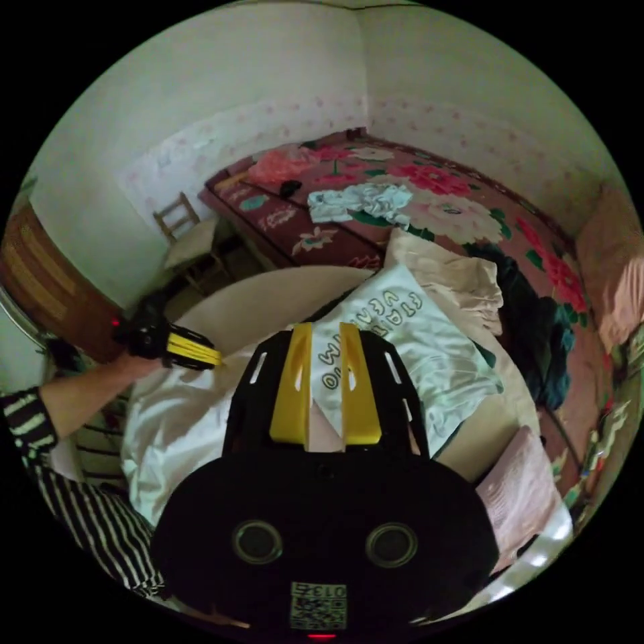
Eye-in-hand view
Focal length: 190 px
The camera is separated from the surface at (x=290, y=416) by 6.6 cm.
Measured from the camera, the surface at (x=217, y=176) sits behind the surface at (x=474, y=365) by 93.3 cm.
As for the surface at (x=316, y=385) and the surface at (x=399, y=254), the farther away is the surface at (x=399, y=254).
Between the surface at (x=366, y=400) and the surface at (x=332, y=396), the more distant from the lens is the surface at (x=332, y=396).
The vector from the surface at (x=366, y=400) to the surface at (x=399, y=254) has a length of 54.3 cm.
